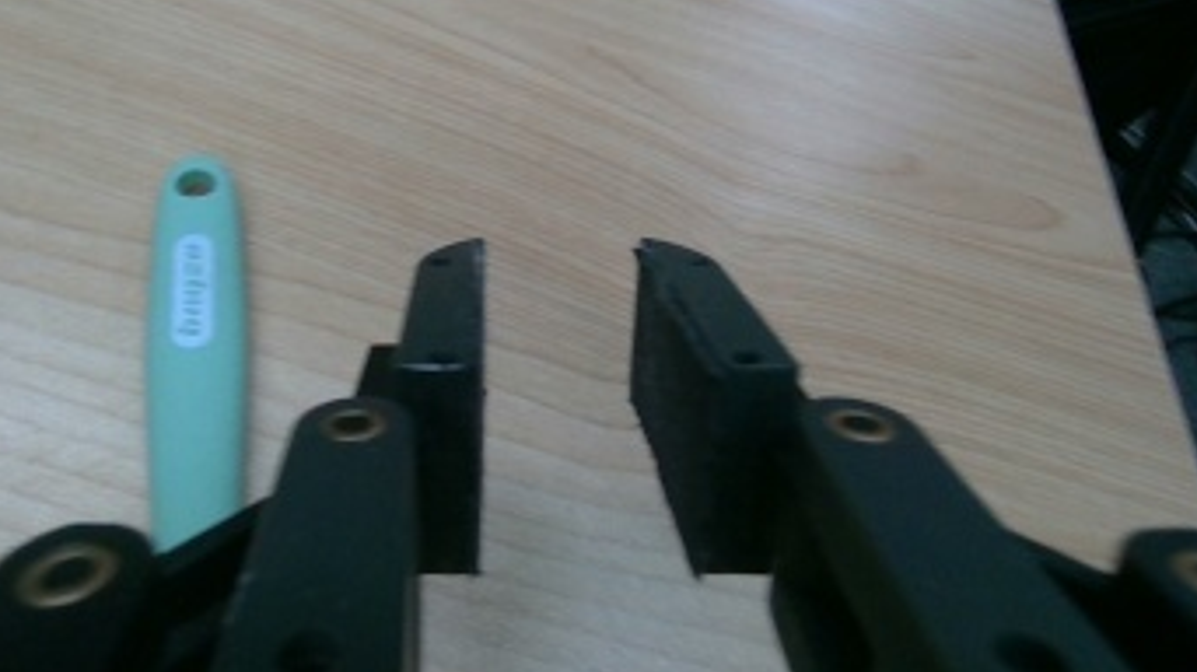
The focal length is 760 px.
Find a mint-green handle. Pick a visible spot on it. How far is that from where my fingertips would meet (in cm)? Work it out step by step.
Where the fingertips would meet: pixel (558, 313), depth ≈ 11.2 cm
Mint-green handle: pixel (197, 299), depth ≈ 13.8 cm
Forward = object depth - fingertip depth = 13.8 - 11.2 = 2.6 cm
Right of the fingertips ≈ -6.3 cm
Down from the fingertips ≈ -0.1 cm
Distance = sqrt(forward^2 + right^2 + down^2) = sqrt(2.6^2 + (-6.3)^2 + (-0.1)^2) = 6.8 cm
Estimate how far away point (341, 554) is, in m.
0.06
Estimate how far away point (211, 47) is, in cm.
18.3
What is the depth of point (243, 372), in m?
0.14
